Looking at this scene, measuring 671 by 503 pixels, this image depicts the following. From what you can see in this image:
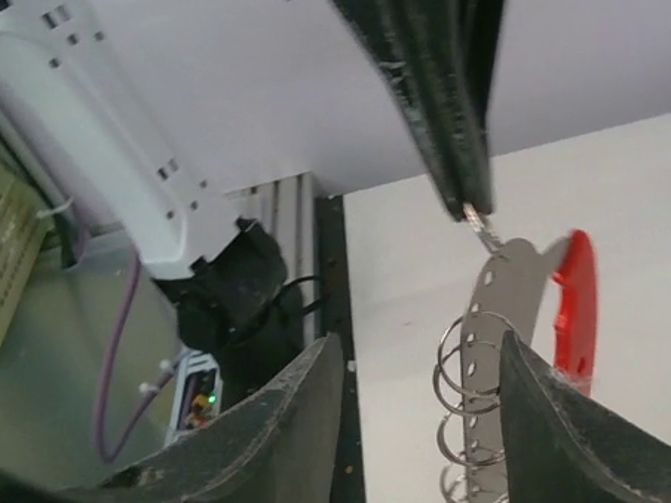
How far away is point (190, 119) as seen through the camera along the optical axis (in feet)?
2.522

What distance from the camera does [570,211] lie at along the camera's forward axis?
620mm

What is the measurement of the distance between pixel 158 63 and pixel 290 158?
177mm

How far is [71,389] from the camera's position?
63.2 centimetres

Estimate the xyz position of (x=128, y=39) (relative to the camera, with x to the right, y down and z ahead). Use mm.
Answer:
(-212, -221, 712)

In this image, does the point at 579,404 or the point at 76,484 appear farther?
the point at 76,484

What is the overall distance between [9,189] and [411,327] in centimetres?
53.0

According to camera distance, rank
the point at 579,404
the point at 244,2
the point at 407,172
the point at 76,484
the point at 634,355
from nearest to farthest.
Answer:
1. the point at 579,404
2. the point at 634,355
3. the point at 76,484
4. the point at 244,2
5. the point at 407,172

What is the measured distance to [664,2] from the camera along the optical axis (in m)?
0.683

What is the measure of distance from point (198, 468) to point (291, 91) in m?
0.702

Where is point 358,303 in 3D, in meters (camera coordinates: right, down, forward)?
(0.024, 0.050, 0.612)

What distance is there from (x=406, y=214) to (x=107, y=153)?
1.142 ft

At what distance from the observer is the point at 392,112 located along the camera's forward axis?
0.763 m

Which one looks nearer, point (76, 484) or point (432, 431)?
point (432, 431)

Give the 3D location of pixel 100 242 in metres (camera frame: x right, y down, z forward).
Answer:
(-0.282, -0.010, 0.825)

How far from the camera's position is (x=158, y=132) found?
1.467ft

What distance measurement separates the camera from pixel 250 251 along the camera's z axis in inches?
19.37

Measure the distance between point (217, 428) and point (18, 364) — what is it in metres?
0.669

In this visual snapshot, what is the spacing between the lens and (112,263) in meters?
0.786

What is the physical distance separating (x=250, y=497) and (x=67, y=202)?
80.2cm

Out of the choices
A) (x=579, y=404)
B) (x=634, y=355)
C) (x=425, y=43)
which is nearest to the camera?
(x=579, y=404)

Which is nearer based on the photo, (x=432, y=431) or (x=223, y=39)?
(x=432, y=431)

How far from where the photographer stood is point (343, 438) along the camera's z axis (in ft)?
1.653
